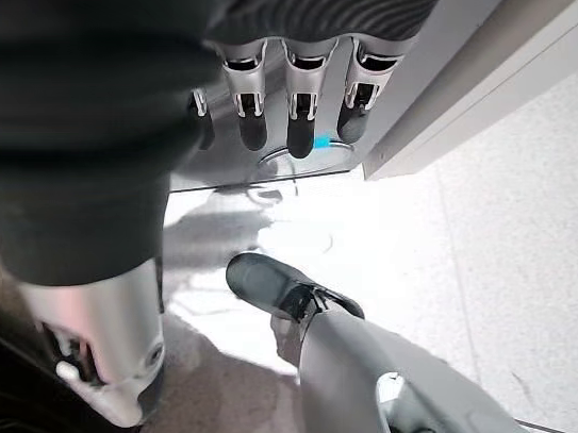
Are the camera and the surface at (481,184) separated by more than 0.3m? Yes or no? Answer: Yes
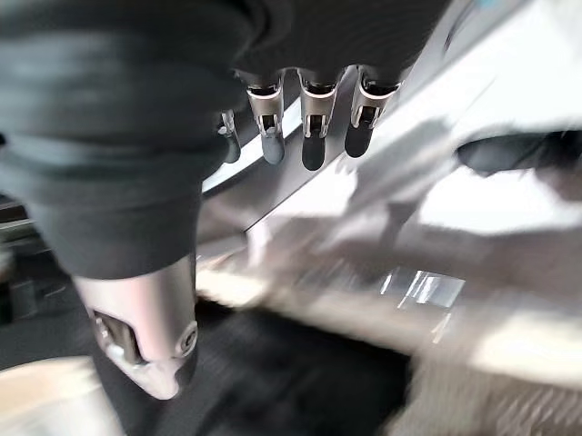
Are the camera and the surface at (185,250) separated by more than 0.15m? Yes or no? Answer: No
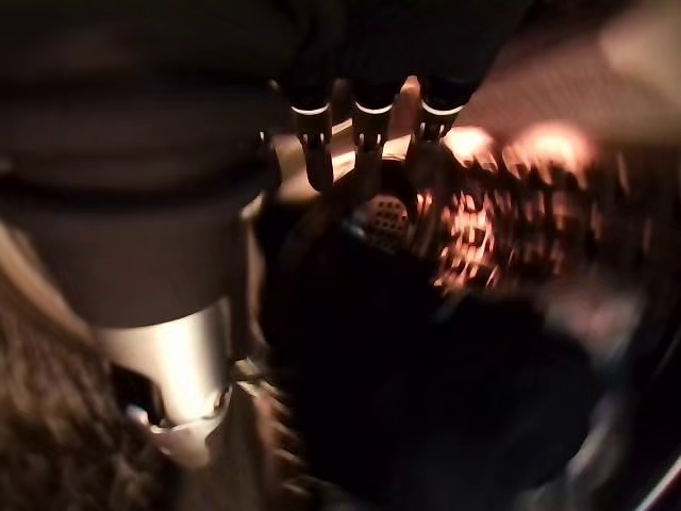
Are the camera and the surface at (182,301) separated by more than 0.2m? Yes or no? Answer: No
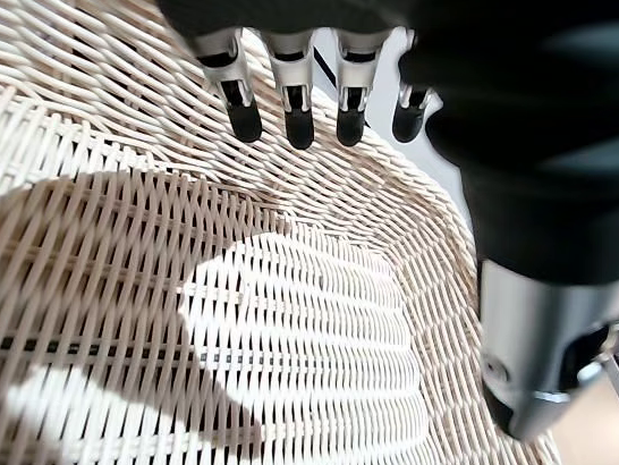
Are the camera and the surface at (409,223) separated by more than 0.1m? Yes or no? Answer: Yes
